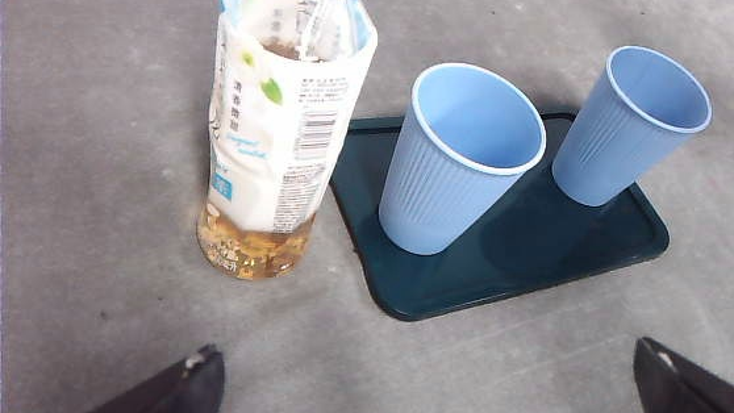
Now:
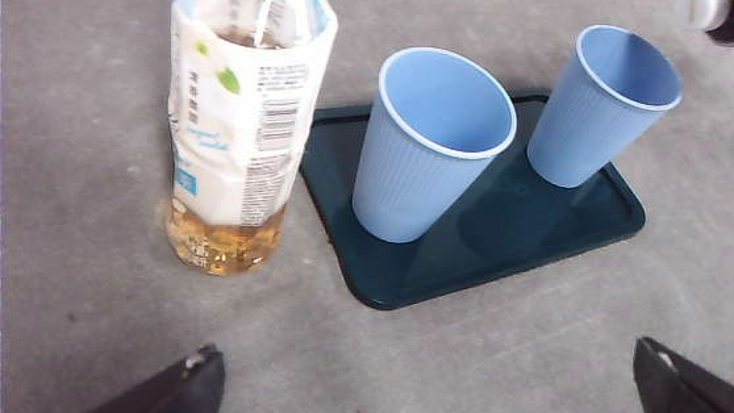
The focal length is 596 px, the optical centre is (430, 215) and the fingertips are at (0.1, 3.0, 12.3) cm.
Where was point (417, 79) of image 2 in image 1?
[450, 94]
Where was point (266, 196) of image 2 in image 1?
[299, 204]
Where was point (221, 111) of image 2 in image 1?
[262, 120]
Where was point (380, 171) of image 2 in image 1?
[409, 183]
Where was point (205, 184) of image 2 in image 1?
[241, 190]
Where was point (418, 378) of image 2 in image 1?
[439, 390]
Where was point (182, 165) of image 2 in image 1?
[219, 170]
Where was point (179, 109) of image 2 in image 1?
[220, 117]
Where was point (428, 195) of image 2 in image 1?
[454, 208]
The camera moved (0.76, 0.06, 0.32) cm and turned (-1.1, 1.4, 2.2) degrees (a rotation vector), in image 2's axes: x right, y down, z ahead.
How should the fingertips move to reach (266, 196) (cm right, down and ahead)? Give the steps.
Match in image 1: (299, 204)
Lens distortion: small
Corrected for the turn = (299, 204) rotated by (1.1, -1.4, -2.2) degrees = (283, 198)
Disparity in x = 283 − 266 = 17 px
Pixels from centre = 283 − 430 = -147 px
Depth = (focal length × move right − pixels from centre × move ahead) / disparity = (596 × 0.76 − (-147) × 0.32) / 17 = (452.96 − (-47.04)) / 17 = 500 / 17 = 29.4 cm
Right of the camera = (x − centre x) × depth / focal length = (266 − 430) × 29.4 / 596 = -8.1 cm
Down from the camera = (y − centre y) × depth / focal length = (196 − 215) × 29.4 / 596 = -0.9 cm
Offset = (right, down, depth) − fingertips = (-8.1, -0.9, 29.4) − (0.1, 3.0, 12.3) = (-8.2, -3.9, 17.1) cm
Would closing now pinch that exact spot? no
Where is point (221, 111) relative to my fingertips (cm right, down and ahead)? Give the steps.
Match in image 1: (262, 120)
Lens distortion: small
Corrected for the turn = (262, 120) rotated by (1.1, -1.4, -2.2) degrees = (242, 114)
Disparity in x = 242 − 221 = 21 px
Pixels from centre = 242 − 430 = -188 px
Depth = (focal length × move right − pixels from centre × move ahead) / disparity = (596 × 0.76 − (-188) × 0.32) / 21 = (452.96 − (-60.16)) / 21 = 513.12 / 21 = 24.4 cm
Right of the camera = (x − centre x) × depth / focal length = (221 − 430) × 24.4 / 596 = -8.6 cm
Down from the camera = (y − centre y) × depth / focal length = (111 − 215) × 24.4 / 596 = -4.3 cm
Offset = (right, down, depth) − fingertips = (-8.6, -4.3, 24.4) − (0.1, 3.0, 12.3) = (-8.7, -7.3, 12.1) cm
Would closing now pinch that exact spot? no
